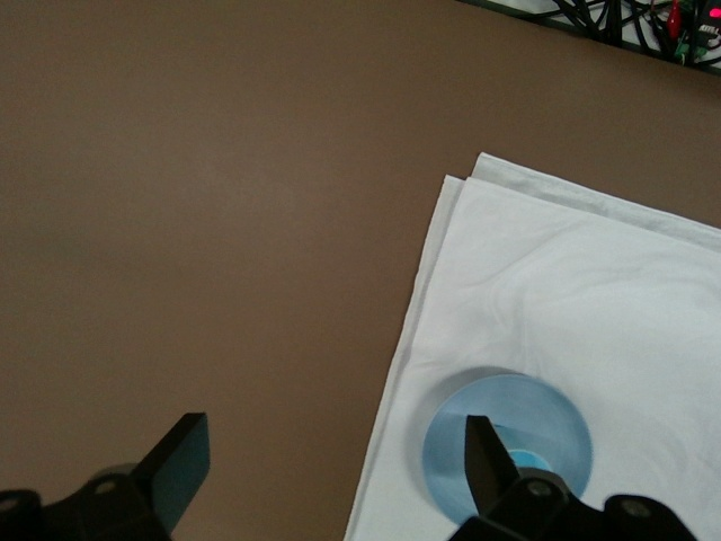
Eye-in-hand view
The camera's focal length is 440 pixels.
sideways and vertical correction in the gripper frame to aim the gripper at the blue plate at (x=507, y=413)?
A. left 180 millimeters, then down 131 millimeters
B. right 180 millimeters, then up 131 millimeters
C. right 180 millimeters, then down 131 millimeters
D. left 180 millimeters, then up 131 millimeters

C. right 180 millimeters, then down 131 millimeters

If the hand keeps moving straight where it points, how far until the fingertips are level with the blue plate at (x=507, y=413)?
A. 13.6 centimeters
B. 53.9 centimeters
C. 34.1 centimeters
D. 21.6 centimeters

C. 34.1 centimeters

